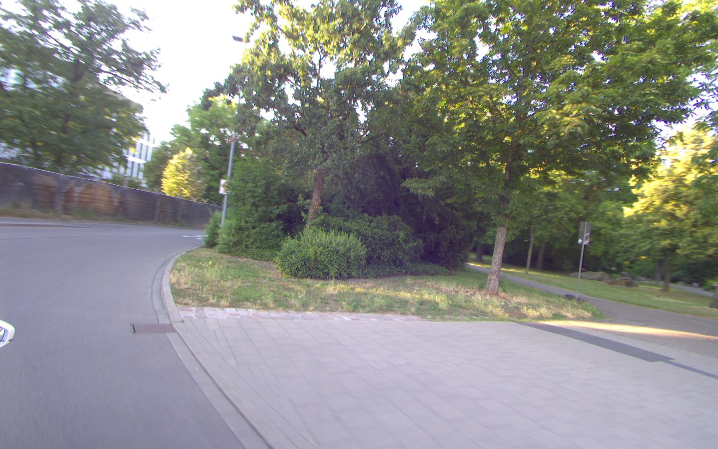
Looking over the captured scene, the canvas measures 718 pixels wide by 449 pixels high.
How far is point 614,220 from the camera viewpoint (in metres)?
36.3

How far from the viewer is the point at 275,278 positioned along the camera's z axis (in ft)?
33.0

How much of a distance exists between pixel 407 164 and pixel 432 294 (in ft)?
30.7

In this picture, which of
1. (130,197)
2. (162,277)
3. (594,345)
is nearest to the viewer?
(594,345)

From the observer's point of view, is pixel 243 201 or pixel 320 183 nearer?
pixel 320 183

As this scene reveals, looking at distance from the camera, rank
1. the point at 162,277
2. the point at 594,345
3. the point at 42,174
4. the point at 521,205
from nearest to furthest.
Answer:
1. the point at 594,345
2. the point at 162,277
3. the point at 521,205
4. the point at 42,174

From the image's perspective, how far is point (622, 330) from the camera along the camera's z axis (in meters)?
9.26

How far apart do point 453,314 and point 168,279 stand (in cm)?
637

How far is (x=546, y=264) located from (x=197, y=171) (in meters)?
42.8

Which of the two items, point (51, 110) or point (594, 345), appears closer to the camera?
point (594, 345)

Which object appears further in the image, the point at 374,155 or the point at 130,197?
the point at 130,197

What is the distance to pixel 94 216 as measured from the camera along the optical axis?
22.6 metres

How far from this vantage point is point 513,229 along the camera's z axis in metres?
12.1

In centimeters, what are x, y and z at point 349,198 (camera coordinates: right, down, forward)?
(-53, -172, 1810)

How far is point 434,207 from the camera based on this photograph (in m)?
16.9

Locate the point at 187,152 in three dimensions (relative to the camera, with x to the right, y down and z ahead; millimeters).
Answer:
(-16573, -7539, 35429)

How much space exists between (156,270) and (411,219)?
11121 mm

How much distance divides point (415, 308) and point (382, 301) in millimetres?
803

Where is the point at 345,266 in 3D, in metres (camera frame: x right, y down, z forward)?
(-0.44, 0.89, 10.73)

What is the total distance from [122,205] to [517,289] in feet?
81.7

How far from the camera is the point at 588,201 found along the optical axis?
1757 inches

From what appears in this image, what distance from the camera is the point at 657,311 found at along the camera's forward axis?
1439 centimetres

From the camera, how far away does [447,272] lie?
16.9 metres
